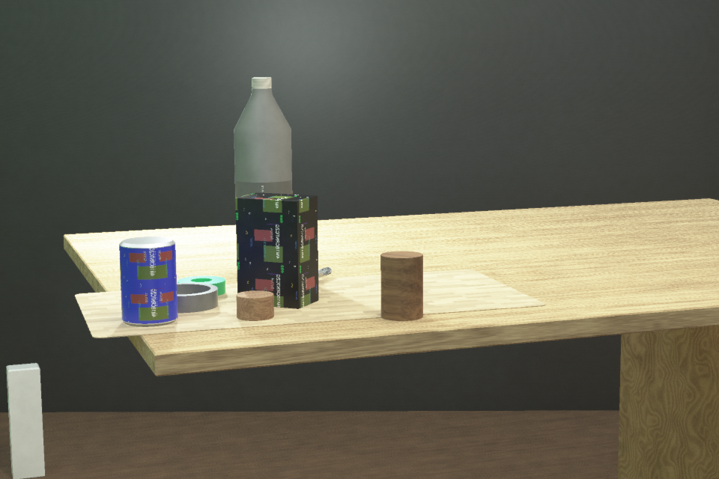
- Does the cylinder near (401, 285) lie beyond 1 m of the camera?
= yes
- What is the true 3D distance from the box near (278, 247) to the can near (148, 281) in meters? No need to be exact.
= 0.2
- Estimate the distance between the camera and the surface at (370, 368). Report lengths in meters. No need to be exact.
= 4.3
